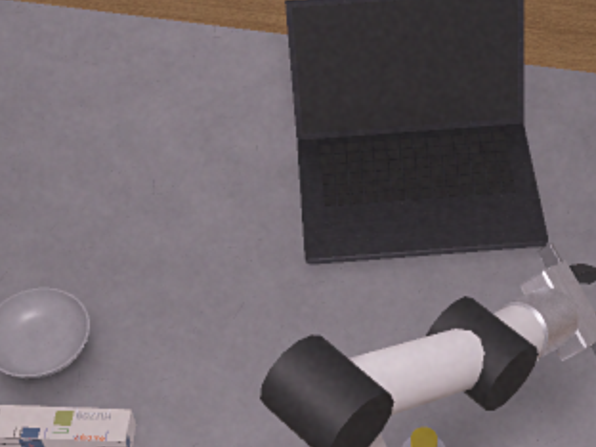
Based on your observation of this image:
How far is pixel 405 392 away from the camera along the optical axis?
99.4 cm

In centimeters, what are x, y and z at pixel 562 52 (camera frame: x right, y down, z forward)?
(58.4, -37.8, 281.1)

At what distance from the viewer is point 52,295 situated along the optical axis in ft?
5.468

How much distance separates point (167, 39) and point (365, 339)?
0.636m

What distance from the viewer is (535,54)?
9.226 ft

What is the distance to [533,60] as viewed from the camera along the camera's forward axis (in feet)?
9.190

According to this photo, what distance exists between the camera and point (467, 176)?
176.6 cm

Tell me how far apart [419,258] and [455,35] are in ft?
1.052

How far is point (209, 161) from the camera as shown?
1.831 meters

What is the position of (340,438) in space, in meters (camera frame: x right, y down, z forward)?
(0.031, 0.157, 0.933)

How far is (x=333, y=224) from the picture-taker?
172.9cm

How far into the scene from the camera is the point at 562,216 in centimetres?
172.7

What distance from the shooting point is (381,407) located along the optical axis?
0.954 meters

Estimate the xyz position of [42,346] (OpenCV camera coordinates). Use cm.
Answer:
(-32.2, 15.6, 164.4)
